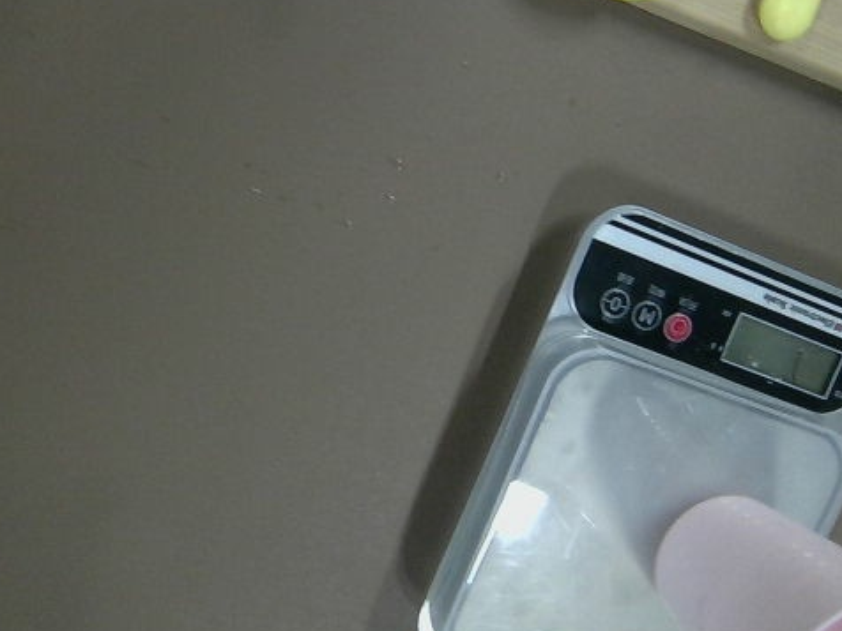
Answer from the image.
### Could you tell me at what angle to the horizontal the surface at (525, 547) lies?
around 1°

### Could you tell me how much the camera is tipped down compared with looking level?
around 69°

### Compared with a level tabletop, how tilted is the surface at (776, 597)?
around 86°

